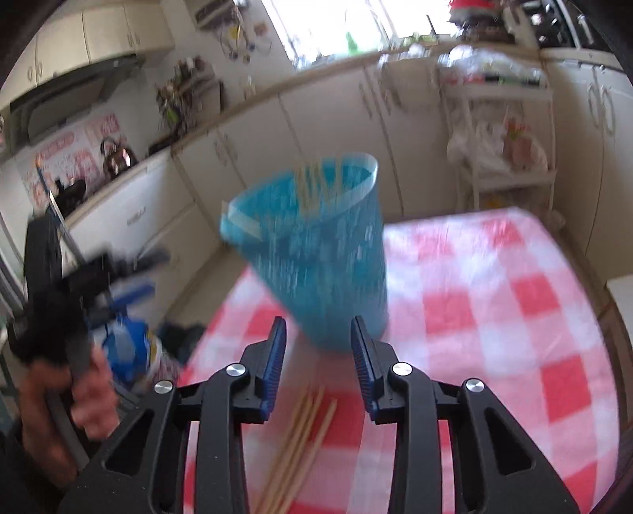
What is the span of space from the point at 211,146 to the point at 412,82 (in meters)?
0.993

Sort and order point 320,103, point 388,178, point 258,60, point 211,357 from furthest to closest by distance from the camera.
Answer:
point 258,60, point 388,178, point 320,103, point 211,357

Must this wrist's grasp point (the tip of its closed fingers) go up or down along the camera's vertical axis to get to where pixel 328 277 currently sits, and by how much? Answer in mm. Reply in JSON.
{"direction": "up", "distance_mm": 27}

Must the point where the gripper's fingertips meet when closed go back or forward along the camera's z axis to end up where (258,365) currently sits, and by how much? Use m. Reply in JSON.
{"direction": "back", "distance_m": 0.046}

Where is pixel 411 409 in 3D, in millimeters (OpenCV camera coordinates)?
(27, 41, 57)

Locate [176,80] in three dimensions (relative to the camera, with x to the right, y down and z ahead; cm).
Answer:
(-104.8, -135.7, 117.8)

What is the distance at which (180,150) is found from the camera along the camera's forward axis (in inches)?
44.42

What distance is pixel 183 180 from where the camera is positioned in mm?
1239

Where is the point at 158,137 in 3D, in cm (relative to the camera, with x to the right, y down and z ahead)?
(-131.2, -104.8, 148.7)

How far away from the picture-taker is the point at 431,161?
84.1 centimetres

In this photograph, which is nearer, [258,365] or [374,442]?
[258,365]

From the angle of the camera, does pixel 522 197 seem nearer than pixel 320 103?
Yes

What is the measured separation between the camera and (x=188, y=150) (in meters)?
1.114

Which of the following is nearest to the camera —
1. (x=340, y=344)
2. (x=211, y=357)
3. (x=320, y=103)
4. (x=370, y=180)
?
(x=370, y=180)

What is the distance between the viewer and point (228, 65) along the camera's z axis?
46.05 inches

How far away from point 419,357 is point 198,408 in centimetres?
20.1

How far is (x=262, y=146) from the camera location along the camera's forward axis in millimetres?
1020

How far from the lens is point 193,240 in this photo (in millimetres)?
1317

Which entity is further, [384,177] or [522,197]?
[384,177]

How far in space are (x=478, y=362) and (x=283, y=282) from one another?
18.8 centimetres

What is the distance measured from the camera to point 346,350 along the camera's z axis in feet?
0.781

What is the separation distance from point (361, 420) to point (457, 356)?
10.6 cm

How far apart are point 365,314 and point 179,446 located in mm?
179

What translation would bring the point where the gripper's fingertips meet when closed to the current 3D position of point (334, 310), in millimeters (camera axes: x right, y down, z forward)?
(13, 0, 64)

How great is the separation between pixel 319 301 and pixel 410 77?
76.8 centimetres

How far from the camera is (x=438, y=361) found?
193 mm

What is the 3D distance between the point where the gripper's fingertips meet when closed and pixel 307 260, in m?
0.049
